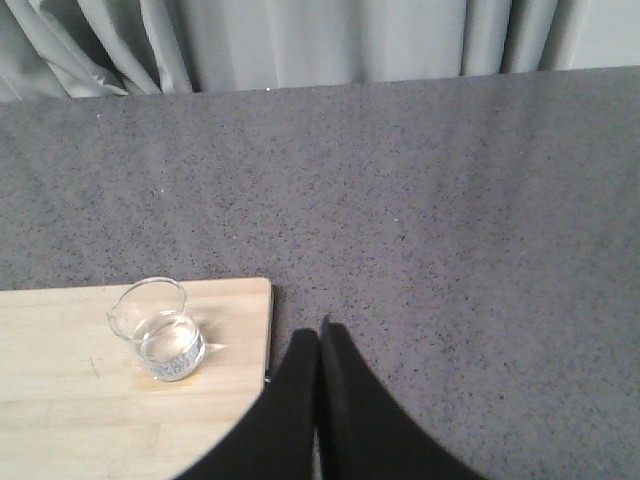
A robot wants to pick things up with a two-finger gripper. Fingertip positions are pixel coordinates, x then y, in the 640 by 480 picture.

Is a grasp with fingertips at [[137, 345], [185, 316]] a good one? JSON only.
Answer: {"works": false, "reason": "too_narrow"}

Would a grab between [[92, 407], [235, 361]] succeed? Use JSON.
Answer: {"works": false, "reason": "misses"}

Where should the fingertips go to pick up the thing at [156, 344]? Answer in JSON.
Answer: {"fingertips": [[111, 360], [208, 303]]}

